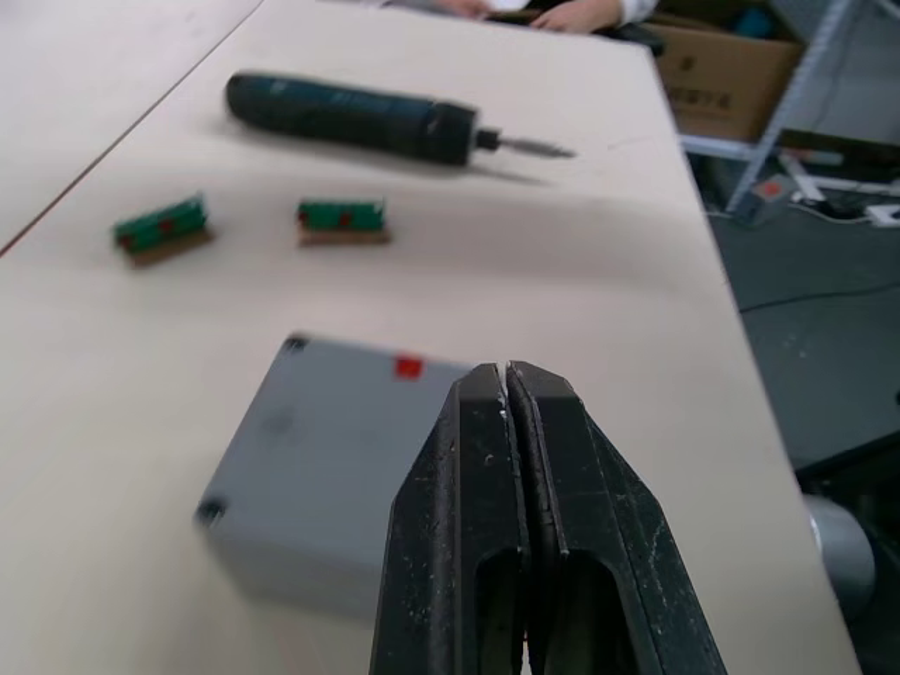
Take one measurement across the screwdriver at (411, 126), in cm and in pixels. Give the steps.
Actual size ≈ 24.3 cm
Endpoints: (226, 94), (574, 155)
Size in pixels = √((574 − 226)² + (155 − 94)²) = 353 px
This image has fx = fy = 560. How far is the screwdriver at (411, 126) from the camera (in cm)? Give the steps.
Distance = focal length × actual size / size in pixels = 560 × 24.3 / 353 = 38.5 cm
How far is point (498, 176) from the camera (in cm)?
37.4
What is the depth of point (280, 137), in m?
0.380
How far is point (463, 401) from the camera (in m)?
0.077
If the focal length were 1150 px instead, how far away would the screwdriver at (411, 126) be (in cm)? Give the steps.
Distance = focal length × actual size / size in pixels = 1150 × 24.3 / 353 = 79.2 cm
